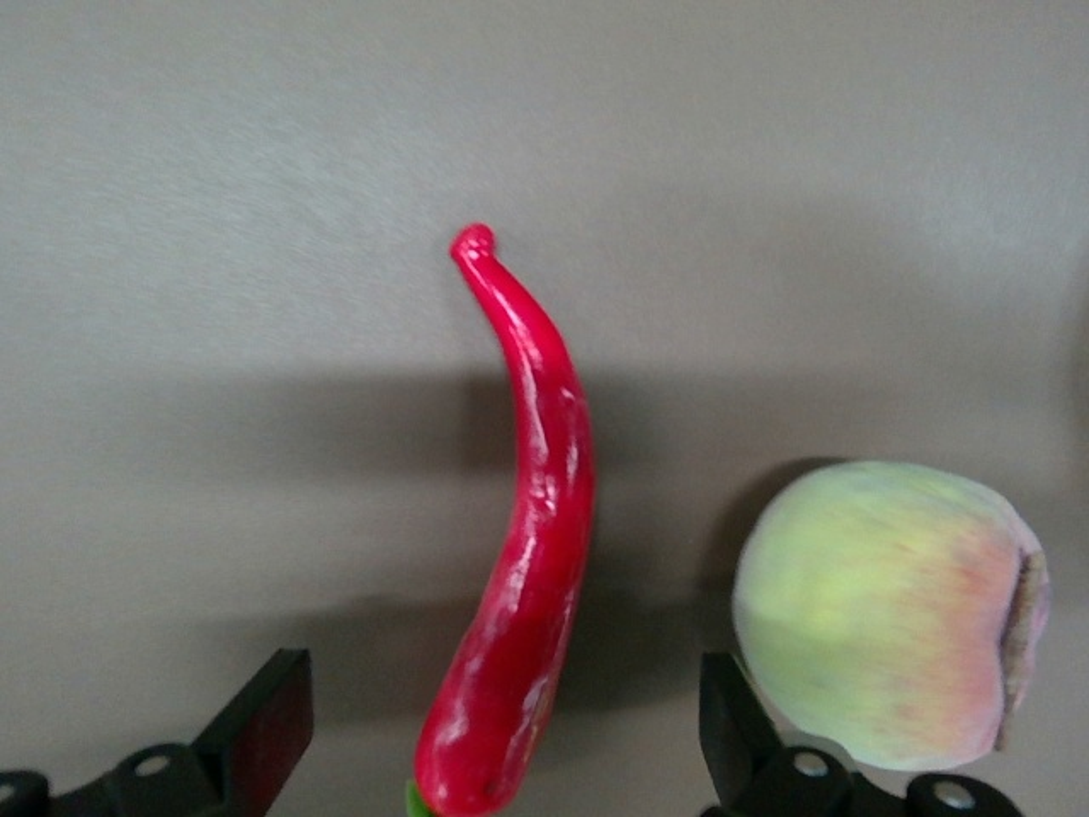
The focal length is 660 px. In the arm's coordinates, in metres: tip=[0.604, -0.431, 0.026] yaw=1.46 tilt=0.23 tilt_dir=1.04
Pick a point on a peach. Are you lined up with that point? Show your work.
Peach: pixel (890, 591)
Spot straight below the gripper: (507, 663)
Offset right in the image: about 0.086 m
Offset up in the image: about 0.023 m
Image right, in the arm's axes = (cos(yaw), sin(yaw)) = (cos(1.46), sin(1.46)) = (0.111, 0.994)
Image up, in the arm's axes = (-sin(yaw), cos(yaw)) = (-0.994, 0.111)
Move = offset right * image right + offset up * image up = 0.086 * (0.111, 0.994) + 0.023 * (-0.994, 0.111) = (-0.013, 0.088) m
New position = tip + move = (0.604, -0.431) + (-0.013, 0.088) = (0.591, -0.343) m
Length of the move = sqrt((-0.013)^2 + 0.088^2) = 0.089 m
Lined up (within 0.02 m)? 0.089 >= 0.02, so no
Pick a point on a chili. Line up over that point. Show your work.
Chili: pixel (489, 714)
Spot straight below the gripper: (507, 663)
Offset right in the image: about -0.006 m
Offset up in the image: about -0.012 m
Image right, in the arm's axes = (cos(yaw), sin(yaw)) = (cos(1.46), sin(1.46)) = (0.111, 0.994)
Image up, in the arm's axes = (-sin(yaw), cos(yaw)) = (-0.994, 0.111)
Move = offset right * image right + offset up * image up = -0.006 * (0.111, 0.994) + (-0.012) * (-0.994, 0.111) = (0.011, -0.007) m
New position = tip + move = (0.604, -0.431) + (0.011, -0.007) = (0.615, -0.438) m
Length of the move = sqrt(0.011^2 + (-0.007)^2) = 0.013 m
Lined up already (within 0.02 m)? 0.013 < 0.02, so yes
